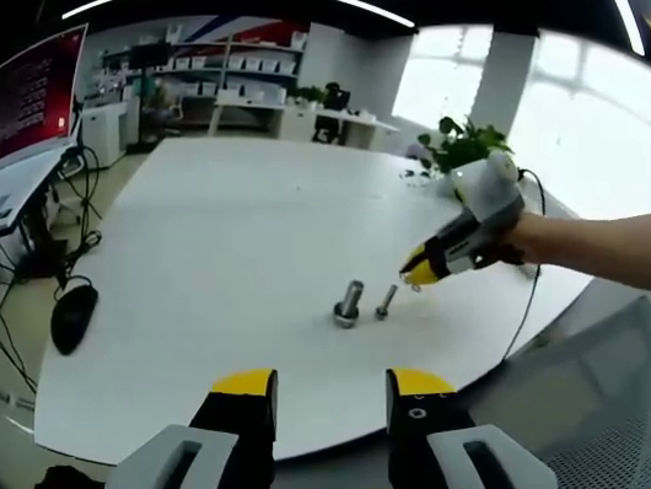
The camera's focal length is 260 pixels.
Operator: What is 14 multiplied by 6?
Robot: 84
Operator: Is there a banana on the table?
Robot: No, there isn't.
Operator: In three-dimensional space, how far apart are the spot at pixel (343, 322) and the potted plant seen at (471, 146)?
Robot: 35.4 inches
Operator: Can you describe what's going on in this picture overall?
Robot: A hand reaches in from the right holding a grey, black and yellow gripper device over a white table, near two metal bolts standing on the tabletop. Two yellow-tipped jaws are visible at the bottom edge, and a leafy plant stands near the far right side of the table. Behind it is a bright office with shelves, desks and large windows.
Operator: For this image, determine the depth of the potted plant seen at (471, 146).
Robot: 33.7 inches
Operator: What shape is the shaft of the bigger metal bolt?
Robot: Its shaft is cylindrical.
Operator: Which is the more faraway one, the spot at pixel (125, 391) or the spot at pixel (338, 31)?
Robot: the spot at pixel (338, 31)
